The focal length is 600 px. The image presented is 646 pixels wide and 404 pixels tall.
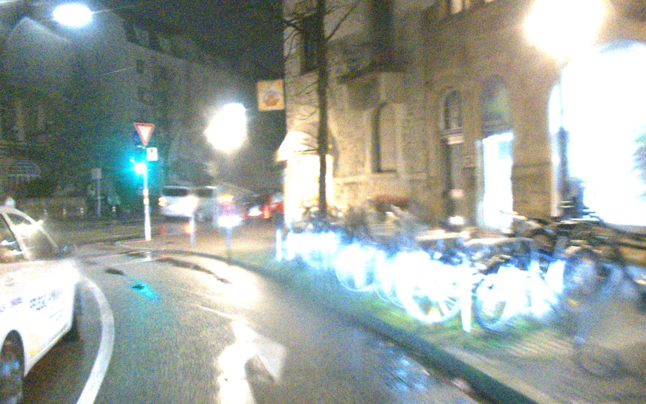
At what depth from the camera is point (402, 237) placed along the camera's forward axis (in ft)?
25.2

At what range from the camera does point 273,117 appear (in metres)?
21.6

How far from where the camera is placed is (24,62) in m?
49.9

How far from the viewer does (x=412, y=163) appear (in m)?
16.3

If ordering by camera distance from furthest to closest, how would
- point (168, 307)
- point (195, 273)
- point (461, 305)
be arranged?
point (195, 273)
point (168, 307)
point (461, 305)

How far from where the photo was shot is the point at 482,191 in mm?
14045

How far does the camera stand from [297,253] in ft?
37.3

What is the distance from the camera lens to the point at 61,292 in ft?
18.1

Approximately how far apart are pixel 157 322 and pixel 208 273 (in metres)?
4.36

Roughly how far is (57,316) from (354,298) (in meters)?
3.91

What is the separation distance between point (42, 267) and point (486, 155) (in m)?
10.9

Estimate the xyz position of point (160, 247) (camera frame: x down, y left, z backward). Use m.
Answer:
(1.25, 4.73, -17.57)

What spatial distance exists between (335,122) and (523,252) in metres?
13.8

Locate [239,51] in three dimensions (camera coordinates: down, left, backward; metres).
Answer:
(-3.34, 1.96, -14.00)

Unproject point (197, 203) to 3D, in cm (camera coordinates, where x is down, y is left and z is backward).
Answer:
(7, 710, -3432)

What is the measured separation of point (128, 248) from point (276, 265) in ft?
26.8

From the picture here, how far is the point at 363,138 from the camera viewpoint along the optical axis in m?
18.2

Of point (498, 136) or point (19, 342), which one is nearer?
point (19, 342)

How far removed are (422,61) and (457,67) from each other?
1469 millimetres

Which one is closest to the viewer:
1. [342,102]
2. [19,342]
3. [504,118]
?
[19,342]

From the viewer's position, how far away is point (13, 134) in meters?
48.9

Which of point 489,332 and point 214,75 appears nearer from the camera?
point 489,332

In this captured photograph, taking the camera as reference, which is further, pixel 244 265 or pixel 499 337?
pixel 244 265
